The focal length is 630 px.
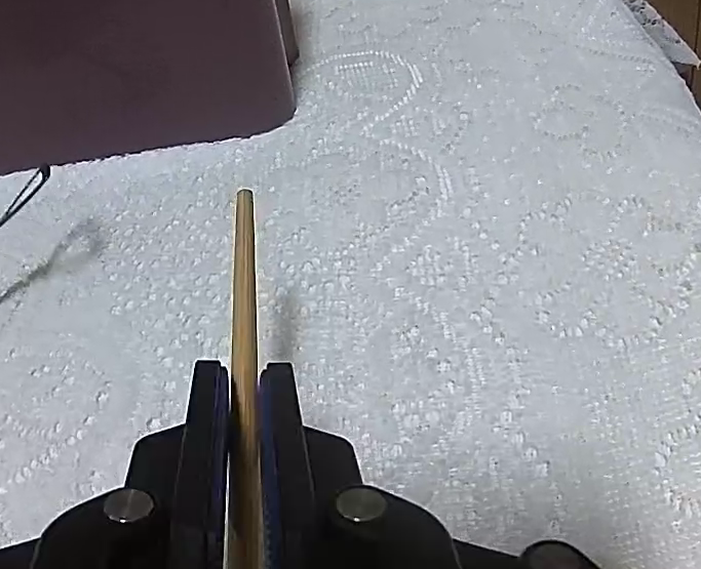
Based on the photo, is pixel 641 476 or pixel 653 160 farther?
pixel 653 160

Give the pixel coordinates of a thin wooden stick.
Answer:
(244, 283)

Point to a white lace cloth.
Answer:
(555, 242)

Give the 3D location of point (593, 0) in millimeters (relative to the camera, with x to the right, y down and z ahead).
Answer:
(132, -141, 287)

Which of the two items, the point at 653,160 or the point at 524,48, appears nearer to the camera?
the point at 653,160

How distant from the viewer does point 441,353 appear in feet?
0.563

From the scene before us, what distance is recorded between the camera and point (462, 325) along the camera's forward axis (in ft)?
0.581

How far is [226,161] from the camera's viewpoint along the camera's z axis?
246mm

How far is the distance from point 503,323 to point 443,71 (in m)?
0.141

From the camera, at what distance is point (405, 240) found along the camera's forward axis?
202mm

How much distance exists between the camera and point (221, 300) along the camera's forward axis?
196 mm

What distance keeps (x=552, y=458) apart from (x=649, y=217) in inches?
3.56

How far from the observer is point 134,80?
0.233m

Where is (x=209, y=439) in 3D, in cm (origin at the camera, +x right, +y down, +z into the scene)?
(-2.2, 2.5, 9.9)

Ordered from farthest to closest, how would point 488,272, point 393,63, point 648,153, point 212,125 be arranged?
point 393,63 → point 212,125 → point 648,153 → point 488,272

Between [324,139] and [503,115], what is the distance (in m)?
0.072

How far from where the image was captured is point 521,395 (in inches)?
6.27

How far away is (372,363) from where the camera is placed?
0.567ft

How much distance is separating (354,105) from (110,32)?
0.105 meters
